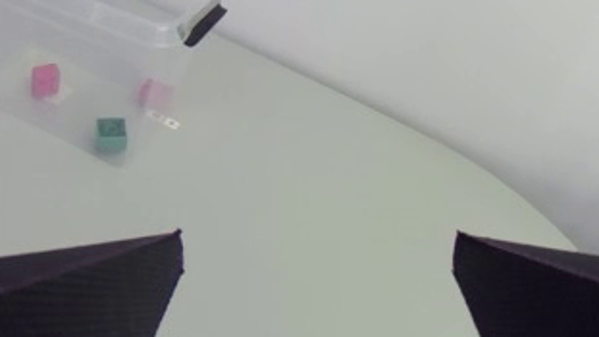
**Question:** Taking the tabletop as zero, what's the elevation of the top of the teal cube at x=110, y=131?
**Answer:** 0.06 m.

